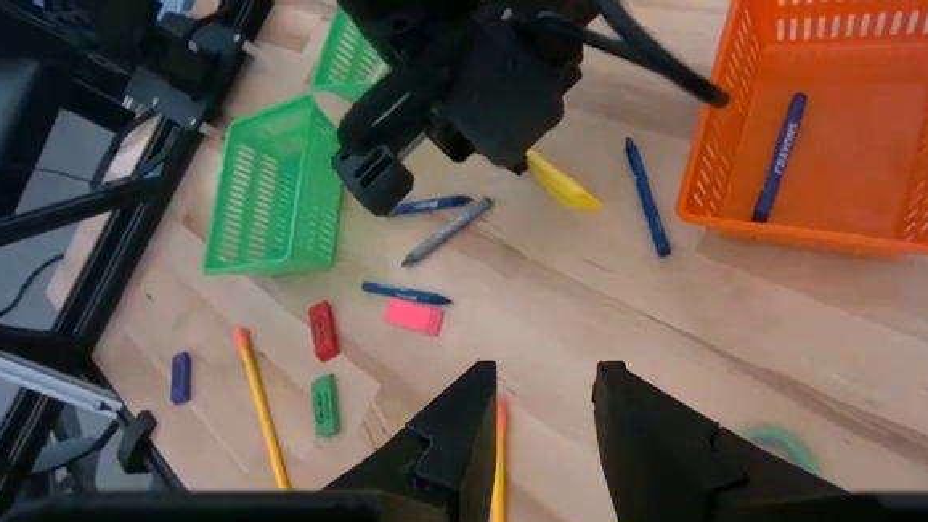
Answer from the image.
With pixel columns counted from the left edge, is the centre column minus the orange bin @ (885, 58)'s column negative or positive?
negative
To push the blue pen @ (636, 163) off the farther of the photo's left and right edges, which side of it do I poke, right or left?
right
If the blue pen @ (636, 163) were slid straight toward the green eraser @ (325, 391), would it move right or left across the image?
left
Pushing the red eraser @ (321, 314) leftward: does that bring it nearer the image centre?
no
